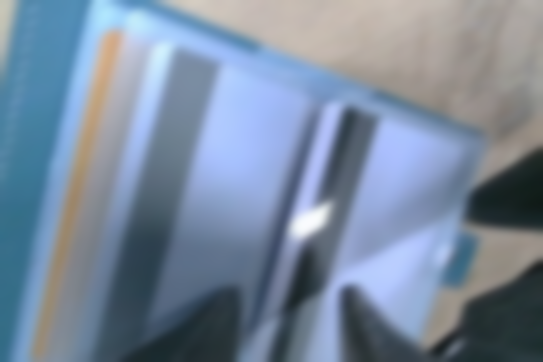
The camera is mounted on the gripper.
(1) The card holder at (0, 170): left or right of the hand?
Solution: left
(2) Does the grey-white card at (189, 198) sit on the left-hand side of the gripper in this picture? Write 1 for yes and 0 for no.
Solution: 1
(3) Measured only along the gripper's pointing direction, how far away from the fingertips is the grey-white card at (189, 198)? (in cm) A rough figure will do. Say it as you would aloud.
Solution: one centimetre
